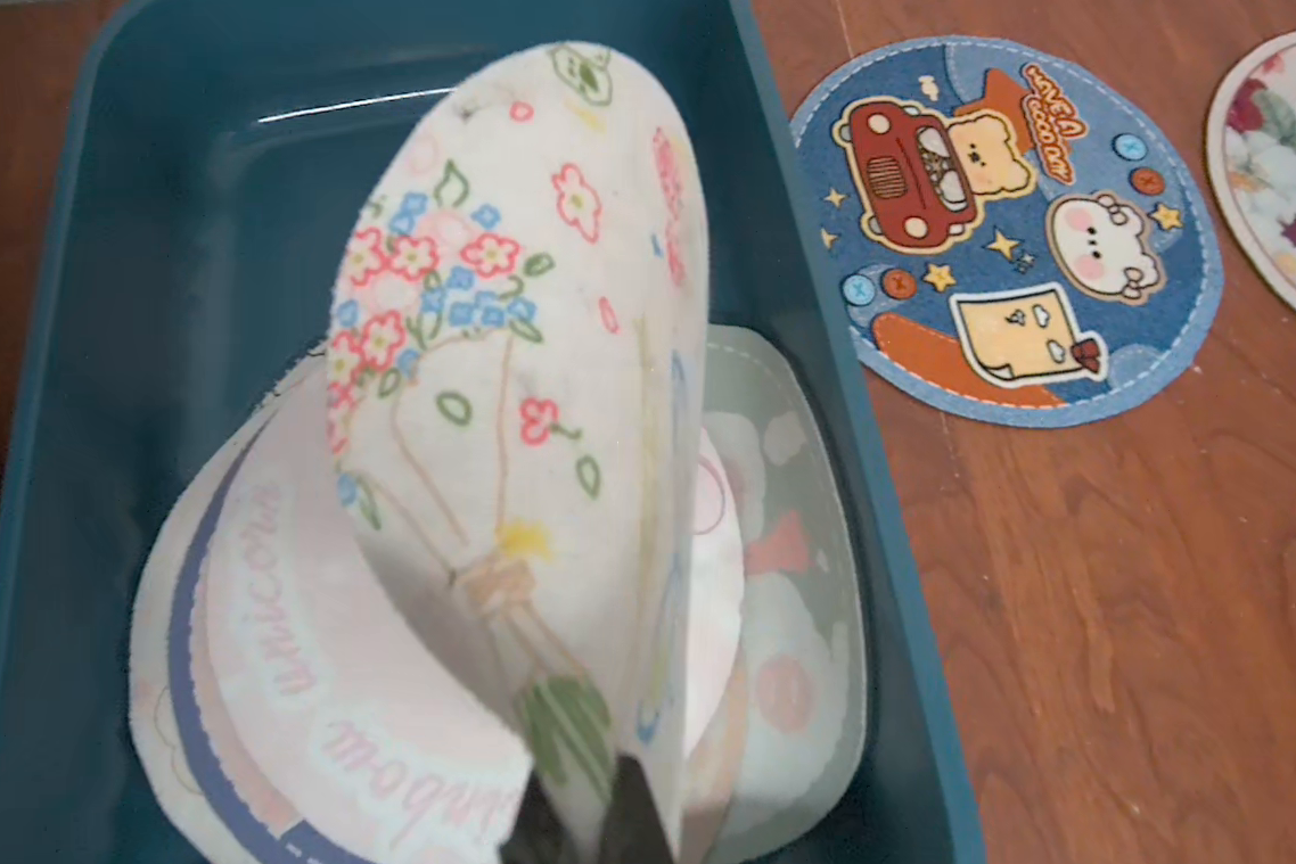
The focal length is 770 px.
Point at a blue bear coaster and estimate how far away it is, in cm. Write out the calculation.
Pixel: (1012, 208)
Endpoints: (959, 37), (1073, 424)
Size in pixels = √((1073 - 959)² + (424 - 37)²) = 403 px
Real size ≈ 18.2 cm
Depth = focal length · real size / size in pixels = 770 · 18.2 / 403 = 34.8 cm
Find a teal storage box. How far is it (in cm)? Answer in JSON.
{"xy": [254, 90], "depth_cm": 33.9}
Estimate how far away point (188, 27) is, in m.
0.308
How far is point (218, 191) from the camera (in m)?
0.333
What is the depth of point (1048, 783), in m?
0.253
